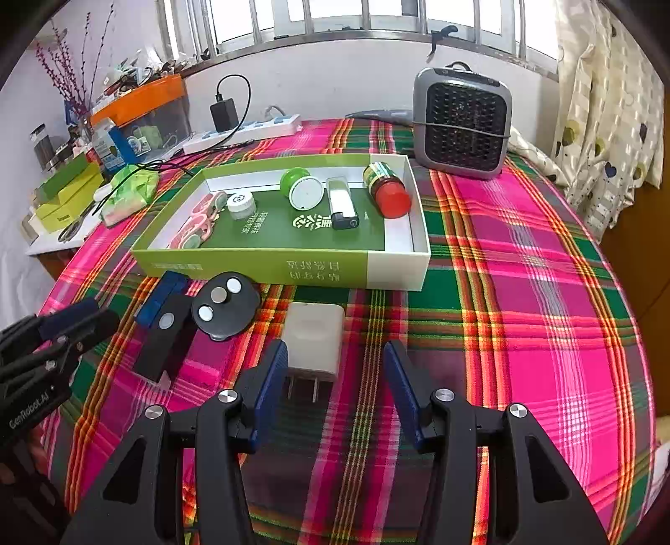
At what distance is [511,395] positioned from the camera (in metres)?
0.11

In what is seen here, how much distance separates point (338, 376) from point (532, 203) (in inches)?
11.75

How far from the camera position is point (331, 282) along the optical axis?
0.17 metres

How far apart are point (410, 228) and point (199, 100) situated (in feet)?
2.44

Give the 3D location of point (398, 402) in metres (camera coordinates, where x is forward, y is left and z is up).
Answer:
(0.090, -0.025, -0.047)

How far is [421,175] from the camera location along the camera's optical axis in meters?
0.27

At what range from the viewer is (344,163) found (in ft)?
0.81

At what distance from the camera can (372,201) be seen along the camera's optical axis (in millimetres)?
236

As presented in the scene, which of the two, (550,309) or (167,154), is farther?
(167,154)

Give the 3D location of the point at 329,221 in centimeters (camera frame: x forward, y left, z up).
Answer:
(22.1, 0.3, 5.3)

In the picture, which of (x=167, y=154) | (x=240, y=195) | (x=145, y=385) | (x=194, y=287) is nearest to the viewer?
(x=145, y=385)

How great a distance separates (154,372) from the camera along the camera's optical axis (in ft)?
0.39

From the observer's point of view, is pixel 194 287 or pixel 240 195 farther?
pixel 240 195

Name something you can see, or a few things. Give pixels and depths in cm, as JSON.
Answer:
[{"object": "red-capped bottle", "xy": [387, 188], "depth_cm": 20.2}, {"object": "grey fan heater", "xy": [460, 125], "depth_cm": 21.8}, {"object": "white jar", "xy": [240, 206], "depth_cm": 22.5}, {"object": "shallow green-and-white box", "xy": [284, 266], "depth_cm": 16.4}, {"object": "black-ended lighter", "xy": [341, 203], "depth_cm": 22.0}]

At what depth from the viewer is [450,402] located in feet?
0.23

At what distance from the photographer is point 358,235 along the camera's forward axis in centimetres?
20.6

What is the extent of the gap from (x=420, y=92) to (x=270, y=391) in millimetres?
302

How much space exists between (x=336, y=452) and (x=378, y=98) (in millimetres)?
688
